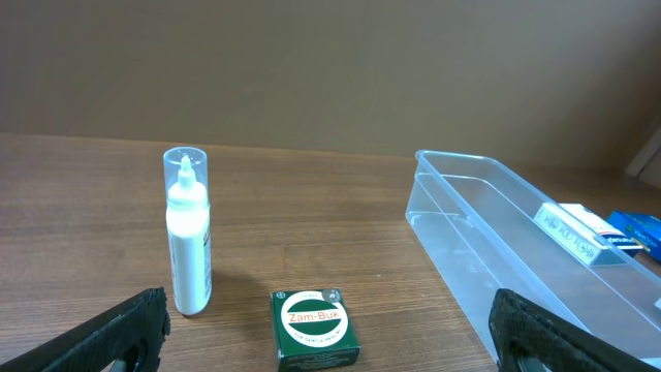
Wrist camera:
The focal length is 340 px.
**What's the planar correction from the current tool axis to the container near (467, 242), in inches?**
5.4 in right, 5.0 in down.

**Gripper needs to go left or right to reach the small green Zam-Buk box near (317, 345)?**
Left.

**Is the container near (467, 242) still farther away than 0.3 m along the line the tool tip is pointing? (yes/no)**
No.

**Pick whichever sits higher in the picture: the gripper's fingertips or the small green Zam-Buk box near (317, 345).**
The gripper's fingertips.

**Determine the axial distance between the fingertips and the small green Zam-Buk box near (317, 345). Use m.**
Approx. 0.106 m.

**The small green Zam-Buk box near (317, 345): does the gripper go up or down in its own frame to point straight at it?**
Down.

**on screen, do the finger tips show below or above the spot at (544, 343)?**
Above.

